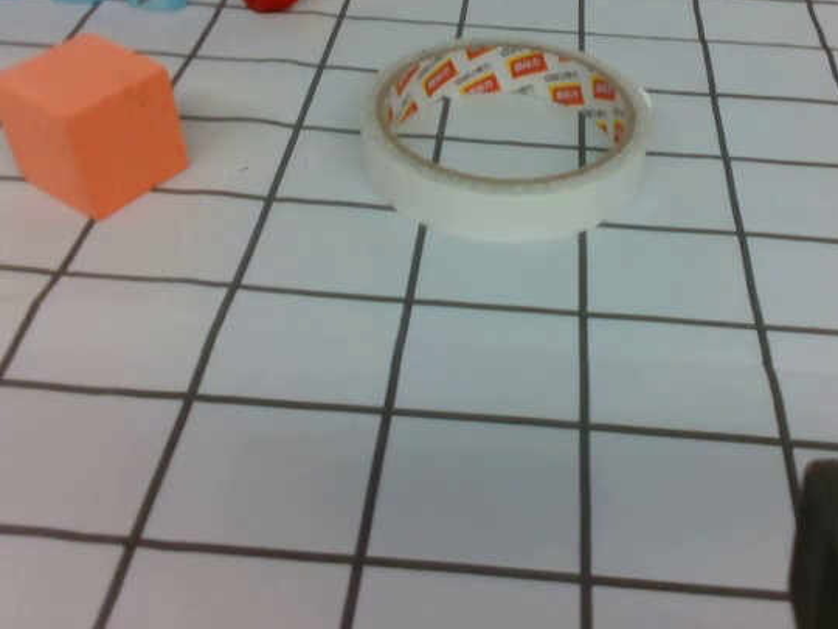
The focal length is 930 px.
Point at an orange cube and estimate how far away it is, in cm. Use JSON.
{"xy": [87, 109], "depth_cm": 26.7}
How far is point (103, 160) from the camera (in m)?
0.278
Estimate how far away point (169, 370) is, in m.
0.245
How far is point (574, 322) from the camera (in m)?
0.266
